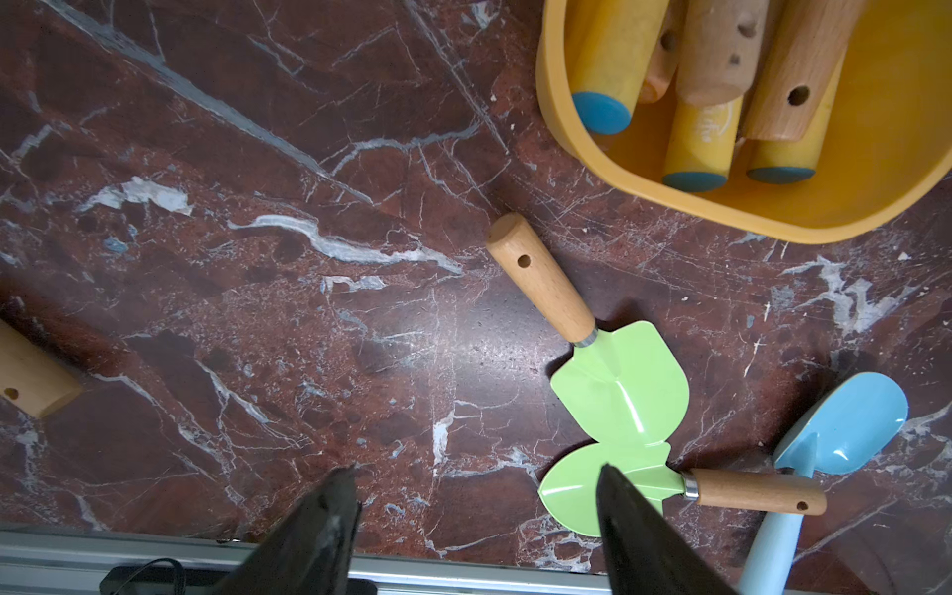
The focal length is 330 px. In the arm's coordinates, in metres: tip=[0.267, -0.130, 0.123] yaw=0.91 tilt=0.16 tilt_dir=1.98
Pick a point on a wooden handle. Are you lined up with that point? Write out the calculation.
Wooden handle: at (517, 249)
Going straight down, the gripper lands at: (460, 319)
Error right in the image ≈ 0.026 m
Error up in the image ≈ 0.048 m
Image right, in the arm's axes = (cos(yaw), sin(yaw)) = (cos(0.91), sin(0.91)) = (0.614, 0.790)
Image up, in the arm's axes = (-sin(yaw), cos(yaw)) = (-0.790, 0.614)
Move = error right · image right + error up · image up = 0.026 · (0.614, 0.790) + 0.048 · (-0.790, 0.614) = (-0.022, 0.050) m
Target = tip + move = (0.267, -0.130) + (-0.022, 0.050) = (0.245, -0.080) m
Length of the move = √((-0.022)² + 0.050²) = 0.055 m
Lined up (within 0.02 m)? 0.055 ≥ 0.02, so no
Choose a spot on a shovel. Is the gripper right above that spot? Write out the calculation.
Shovel: at (620, 385)
Going straight down, the gripper lands at: (460, 319)
Error right in the image ≈ 0.102 m
Error up in the image ≈ -0.042 m
Image right, in the arm's axes = (cos(yaw), sin(yaw)) = (cos(0.91), sin(0.91)) = (0.614, 0.790)
Image up, in the arm's axes = (-sin(yaw), cos(yaw)) = (-0.790, 0.614)
Move = error right · image right + error up · image up = 0.102 · (0.614, 0.790) + (-0.042) · (-0.790, 0.614) = (0.096, 0.055) m
Target = tip + move = (0.267, -0.130) + (0.096, 0.055) = (0.363, -0.075) m
Length of the move = √(0.096² + 0.055²) = 0.111 m
Lined up (within 0.02 m)? 0.111 ≥ 0.02, so no
